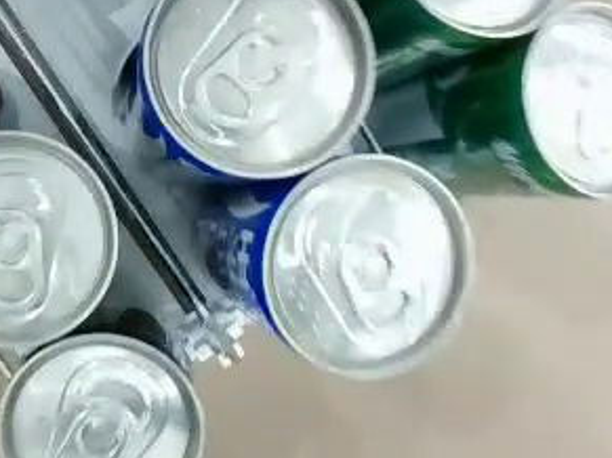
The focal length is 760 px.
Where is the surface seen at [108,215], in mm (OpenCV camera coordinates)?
(-47, -4, 175)

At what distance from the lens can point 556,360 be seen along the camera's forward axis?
357mm

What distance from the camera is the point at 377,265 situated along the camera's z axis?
17.5cm

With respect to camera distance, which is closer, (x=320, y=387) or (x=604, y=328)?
(x=320, y=387)

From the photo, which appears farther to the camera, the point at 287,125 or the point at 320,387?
the point at 320,387

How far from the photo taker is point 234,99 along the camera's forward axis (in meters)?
0.166

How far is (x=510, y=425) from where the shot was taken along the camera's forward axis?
1.157ft

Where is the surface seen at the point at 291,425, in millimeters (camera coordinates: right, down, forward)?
(-5, 85, 323)

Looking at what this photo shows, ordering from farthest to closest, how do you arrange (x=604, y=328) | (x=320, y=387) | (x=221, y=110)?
(x=604, y=328) → (x=320, y=387) → (x=221, y=110)

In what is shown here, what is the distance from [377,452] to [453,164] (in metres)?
0.156

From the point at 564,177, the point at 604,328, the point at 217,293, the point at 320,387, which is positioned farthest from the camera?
the point at 604,328

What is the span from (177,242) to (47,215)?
12.6 cm

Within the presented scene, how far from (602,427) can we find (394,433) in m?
0.121

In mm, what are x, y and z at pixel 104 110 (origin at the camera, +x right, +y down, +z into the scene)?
(-78, -48, 288)

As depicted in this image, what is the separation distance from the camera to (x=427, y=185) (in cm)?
17.6

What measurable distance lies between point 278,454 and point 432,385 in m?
0.077

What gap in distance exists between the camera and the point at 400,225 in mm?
176

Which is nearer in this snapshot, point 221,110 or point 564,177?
point 221,110

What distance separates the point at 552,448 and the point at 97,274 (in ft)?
0.898

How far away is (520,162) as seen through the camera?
0.649 ft

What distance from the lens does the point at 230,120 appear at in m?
0.165

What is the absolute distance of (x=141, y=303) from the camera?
296 mm

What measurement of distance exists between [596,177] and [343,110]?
7.3 centimetres
